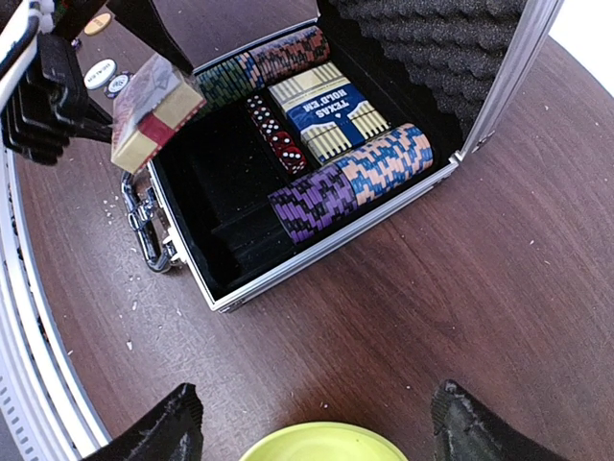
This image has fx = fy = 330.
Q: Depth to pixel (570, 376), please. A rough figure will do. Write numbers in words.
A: Twenty centimetres
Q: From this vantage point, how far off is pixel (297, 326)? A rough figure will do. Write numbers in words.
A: Twenty-three centimetres
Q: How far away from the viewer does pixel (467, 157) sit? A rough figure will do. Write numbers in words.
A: Twenty-six centimetres
